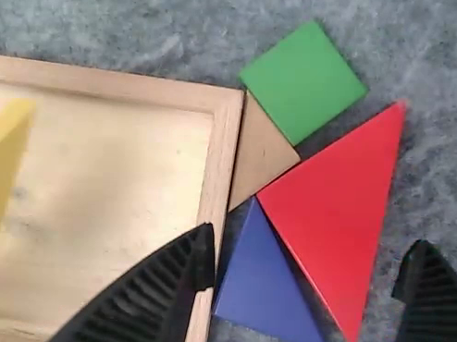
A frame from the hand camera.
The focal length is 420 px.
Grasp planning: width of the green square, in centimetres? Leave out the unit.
3.6
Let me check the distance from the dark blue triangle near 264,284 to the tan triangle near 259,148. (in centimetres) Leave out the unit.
5.3
